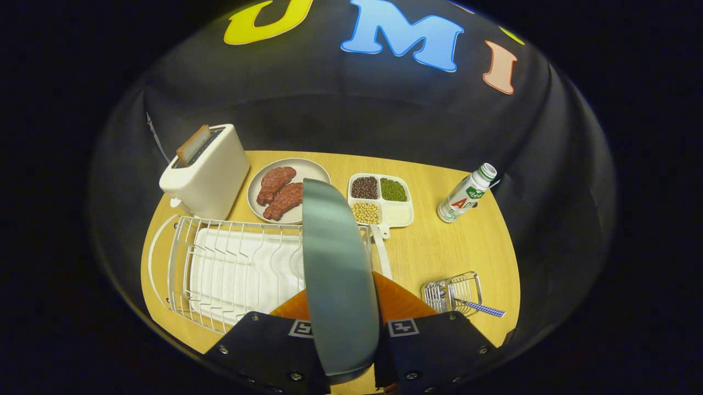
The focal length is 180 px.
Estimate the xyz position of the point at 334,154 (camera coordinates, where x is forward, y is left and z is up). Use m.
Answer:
(0.520, 0.066, 0.171)

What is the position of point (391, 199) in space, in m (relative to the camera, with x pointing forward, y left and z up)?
(0.419, -0.083, 0.013)

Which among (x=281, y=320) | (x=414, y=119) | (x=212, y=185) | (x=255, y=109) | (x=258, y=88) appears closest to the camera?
(x=281, y=320)

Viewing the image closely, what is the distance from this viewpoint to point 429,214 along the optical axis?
1.416ft

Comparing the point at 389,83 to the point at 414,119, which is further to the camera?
the point at 414,119

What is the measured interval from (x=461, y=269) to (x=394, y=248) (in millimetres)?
180

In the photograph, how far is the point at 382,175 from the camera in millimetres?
465

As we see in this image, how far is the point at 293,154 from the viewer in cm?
49.8

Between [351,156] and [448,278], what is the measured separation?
448 millimetres

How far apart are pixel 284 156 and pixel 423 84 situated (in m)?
0.491

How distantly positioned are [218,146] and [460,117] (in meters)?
0.711

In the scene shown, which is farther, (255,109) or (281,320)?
(255,109)

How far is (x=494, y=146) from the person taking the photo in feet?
1.868

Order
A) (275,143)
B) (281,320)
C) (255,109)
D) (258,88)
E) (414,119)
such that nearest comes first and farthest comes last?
1. (281,320)
2. (258,88)
3. (255,109)
4. (414,119)
5. (275,143)

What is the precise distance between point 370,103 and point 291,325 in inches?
22.60

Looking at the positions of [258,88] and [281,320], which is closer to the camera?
[281,320]

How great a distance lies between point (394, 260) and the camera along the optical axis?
1.131 ft

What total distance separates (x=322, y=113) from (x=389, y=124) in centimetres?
21.9

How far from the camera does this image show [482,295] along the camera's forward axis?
0.973 feet

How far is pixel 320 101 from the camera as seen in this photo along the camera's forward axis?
0.436m

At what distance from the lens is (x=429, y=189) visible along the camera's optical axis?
48.7cm

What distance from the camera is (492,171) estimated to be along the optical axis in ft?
0.917

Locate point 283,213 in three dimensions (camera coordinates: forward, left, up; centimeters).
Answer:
(36.1, 15.6, -2.1)
